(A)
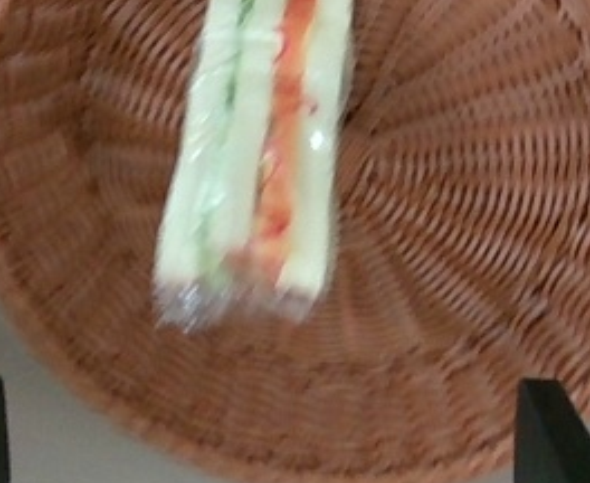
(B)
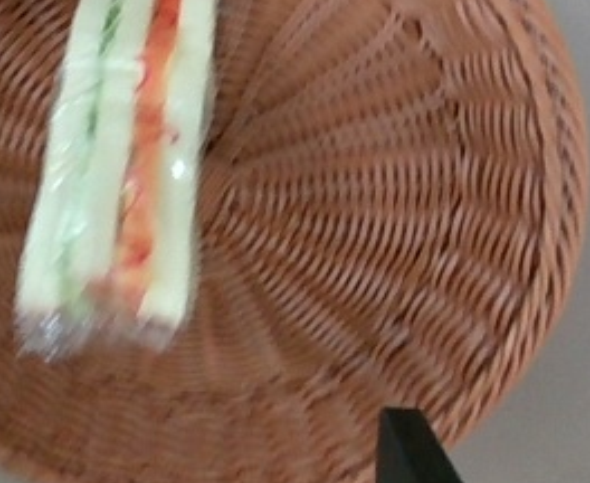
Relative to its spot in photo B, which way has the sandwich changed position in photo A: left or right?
right
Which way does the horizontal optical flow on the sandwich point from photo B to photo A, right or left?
right
